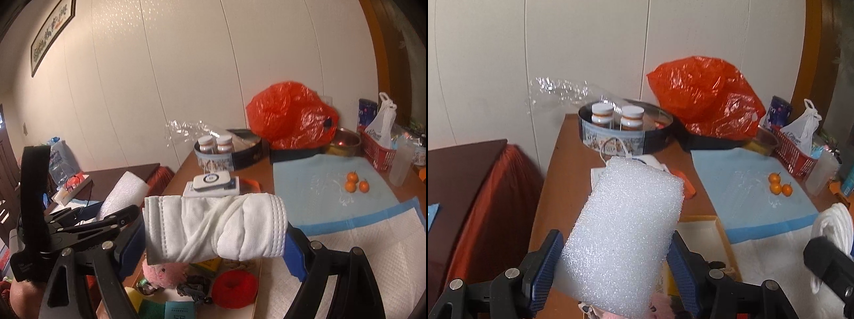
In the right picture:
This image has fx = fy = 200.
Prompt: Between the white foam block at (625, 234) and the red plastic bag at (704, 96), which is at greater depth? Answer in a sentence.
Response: It's the red plastic bag.

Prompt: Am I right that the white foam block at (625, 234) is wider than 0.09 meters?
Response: no

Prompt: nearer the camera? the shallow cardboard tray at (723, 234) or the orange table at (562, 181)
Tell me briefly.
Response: The shallow cardboard tray, I think.

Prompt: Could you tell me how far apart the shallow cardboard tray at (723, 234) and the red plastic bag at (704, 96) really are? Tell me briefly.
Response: About 0.334 meters, straight-line.

